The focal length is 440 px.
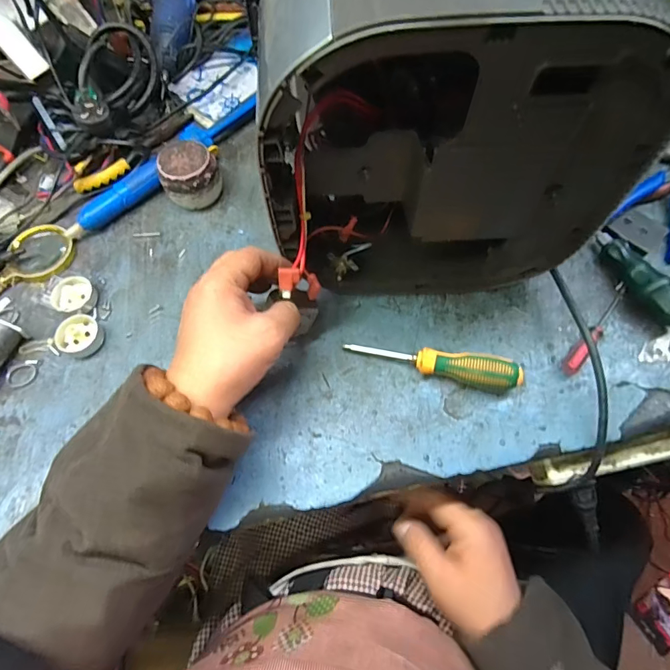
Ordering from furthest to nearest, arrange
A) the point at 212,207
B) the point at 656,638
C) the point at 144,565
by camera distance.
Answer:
1. the point at 656,638
2. the point at 212,207
3. the point at 144,565

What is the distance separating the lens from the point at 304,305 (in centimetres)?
39.7

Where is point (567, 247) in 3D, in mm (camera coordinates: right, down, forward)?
(200, -75, 380)

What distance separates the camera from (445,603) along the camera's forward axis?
375mm

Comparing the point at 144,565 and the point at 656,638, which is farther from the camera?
the point at 656,638

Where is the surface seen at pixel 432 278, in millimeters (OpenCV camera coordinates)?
(96, -55, 430)

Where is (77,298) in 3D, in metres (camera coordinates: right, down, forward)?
(-0.264, -0.037, 0.451)

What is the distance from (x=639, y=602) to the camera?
1.002m

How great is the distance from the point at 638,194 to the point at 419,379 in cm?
30.8

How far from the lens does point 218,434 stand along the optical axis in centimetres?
29.0

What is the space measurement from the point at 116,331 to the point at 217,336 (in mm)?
195

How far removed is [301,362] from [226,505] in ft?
0.459

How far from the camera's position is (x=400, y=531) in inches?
16.40

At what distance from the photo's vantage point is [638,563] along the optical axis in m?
0.591

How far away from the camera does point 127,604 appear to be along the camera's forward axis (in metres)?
0.286

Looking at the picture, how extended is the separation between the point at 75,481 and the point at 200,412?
0.092 meters

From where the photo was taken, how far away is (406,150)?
1.028ft

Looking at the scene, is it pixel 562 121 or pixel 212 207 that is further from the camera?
pixel 212 207

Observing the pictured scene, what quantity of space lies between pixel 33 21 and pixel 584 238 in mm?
637

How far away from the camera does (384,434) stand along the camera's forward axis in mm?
384

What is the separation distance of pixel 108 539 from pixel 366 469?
0.194m

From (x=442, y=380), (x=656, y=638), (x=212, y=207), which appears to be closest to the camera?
(x=442, y=380)
